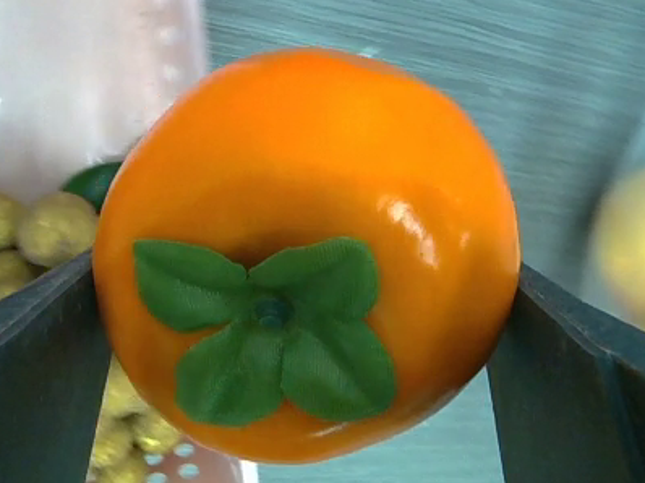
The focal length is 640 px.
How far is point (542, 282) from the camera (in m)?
0.12
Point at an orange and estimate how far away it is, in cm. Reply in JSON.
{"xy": [315, 164], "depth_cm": 10.1}
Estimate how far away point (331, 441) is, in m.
0.12
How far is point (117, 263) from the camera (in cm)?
11.3
